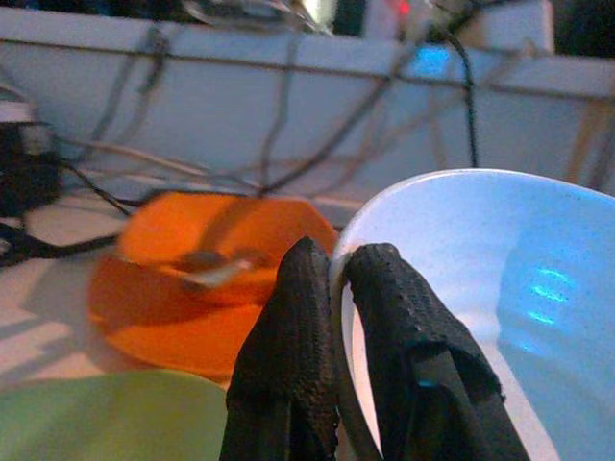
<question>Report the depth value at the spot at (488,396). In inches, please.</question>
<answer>It's about 2.4 inches away.</answer>
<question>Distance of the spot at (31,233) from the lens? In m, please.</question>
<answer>Maybe 0.417 meters.</answer>
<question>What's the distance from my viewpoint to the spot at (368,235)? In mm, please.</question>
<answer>About 114 millimeters from the camera.</answer>
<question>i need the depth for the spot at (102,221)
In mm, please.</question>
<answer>The depth is 462 millimeters.</answer>
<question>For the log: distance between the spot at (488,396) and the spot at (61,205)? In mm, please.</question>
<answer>It's about 552 millimeters.</answer>
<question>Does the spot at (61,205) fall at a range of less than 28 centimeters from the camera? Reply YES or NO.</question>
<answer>NO</answer>
